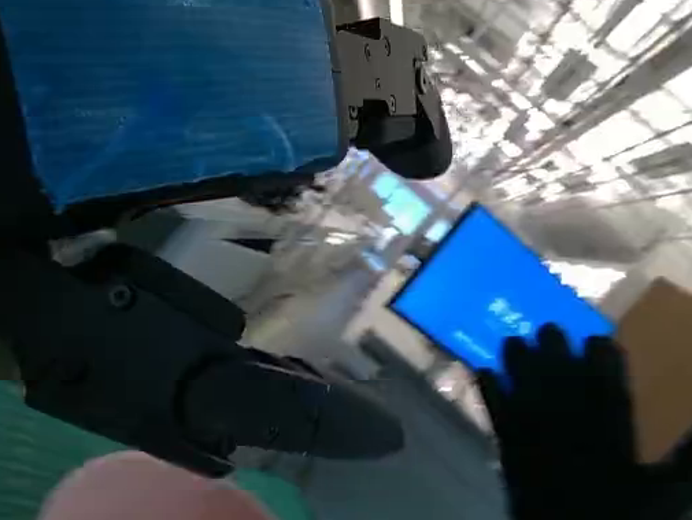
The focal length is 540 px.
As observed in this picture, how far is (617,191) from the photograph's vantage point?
15.953ft

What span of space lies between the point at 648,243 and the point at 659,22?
7.439 feet

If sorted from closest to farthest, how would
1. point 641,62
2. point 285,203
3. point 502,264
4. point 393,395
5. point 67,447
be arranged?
point 67,447 → point 393,395 → point 502,264 → point 285,203 → point 641,62

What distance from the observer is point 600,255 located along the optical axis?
479.5 centimetres

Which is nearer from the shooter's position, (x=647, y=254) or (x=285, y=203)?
(x=285, y=203)

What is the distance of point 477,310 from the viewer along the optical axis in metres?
1.38

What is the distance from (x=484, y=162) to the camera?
5167 mm

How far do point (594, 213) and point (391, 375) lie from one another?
434.5 centimetres

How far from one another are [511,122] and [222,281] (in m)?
3.96

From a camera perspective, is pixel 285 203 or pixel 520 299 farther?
pixel 285 203

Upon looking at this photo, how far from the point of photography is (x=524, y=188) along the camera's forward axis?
5085mm

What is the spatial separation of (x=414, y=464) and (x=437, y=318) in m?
0.38

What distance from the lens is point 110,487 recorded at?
1.026ft

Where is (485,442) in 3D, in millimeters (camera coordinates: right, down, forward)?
(309, 403, 1192)

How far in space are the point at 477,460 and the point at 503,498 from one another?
0.09 m

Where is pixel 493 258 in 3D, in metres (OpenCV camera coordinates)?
(0.377, -0.004, 1.373)

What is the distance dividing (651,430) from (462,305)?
273.8cm

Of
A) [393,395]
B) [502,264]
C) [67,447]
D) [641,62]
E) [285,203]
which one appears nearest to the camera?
[67,447]

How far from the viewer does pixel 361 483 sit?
114.7 cm

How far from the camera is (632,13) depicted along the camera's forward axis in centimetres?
309.2

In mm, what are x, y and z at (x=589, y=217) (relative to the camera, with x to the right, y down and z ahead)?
(2214, -387, 4864)

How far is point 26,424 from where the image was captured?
0.42 metres

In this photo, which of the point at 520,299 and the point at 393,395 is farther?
the point at 520,299
